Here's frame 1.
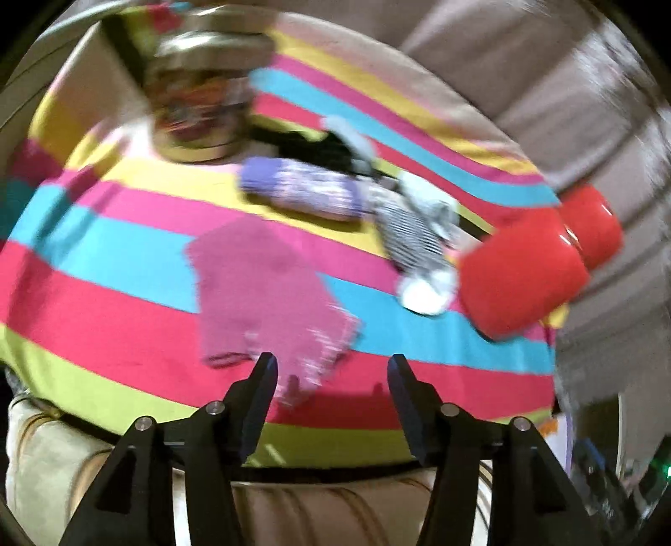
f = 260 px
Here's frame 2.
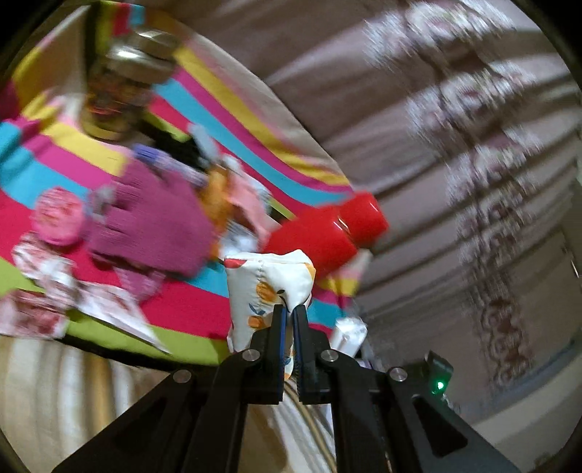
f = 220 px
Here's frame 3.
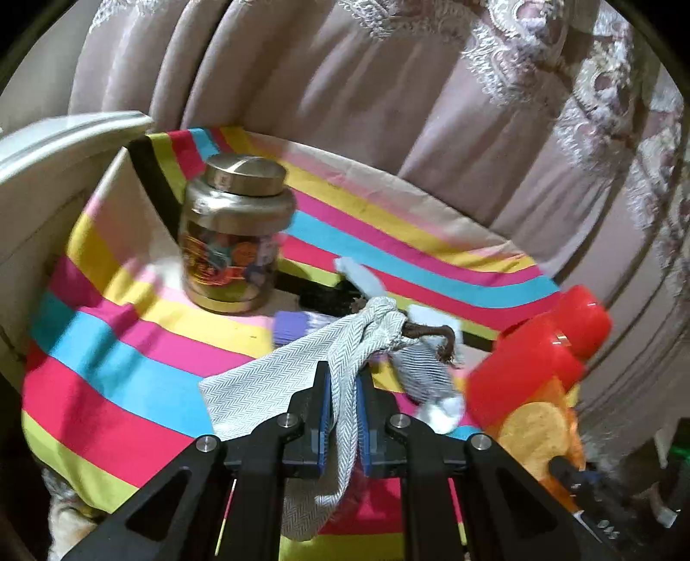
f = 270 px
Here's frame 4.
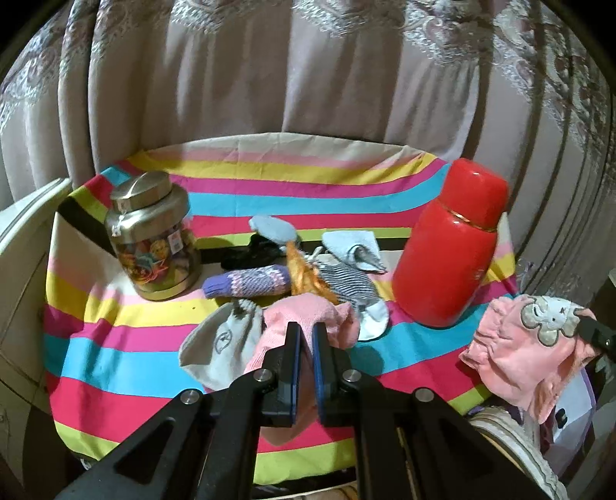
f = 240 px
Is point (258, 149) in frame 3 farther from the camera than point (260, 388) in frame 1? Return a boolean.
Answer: true
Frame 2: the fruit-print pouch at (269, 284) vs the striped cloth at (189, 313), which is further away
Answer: striped cloth
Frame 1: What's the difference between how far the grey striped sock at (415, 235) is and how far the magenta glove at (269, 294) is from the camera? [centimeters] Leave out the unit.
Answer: 6.0
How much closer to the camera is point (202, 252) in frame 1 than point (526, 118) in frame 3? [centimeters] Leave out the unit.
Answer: 19.3
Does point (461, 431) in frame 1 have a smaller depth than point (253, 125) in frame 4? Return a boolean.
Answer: true
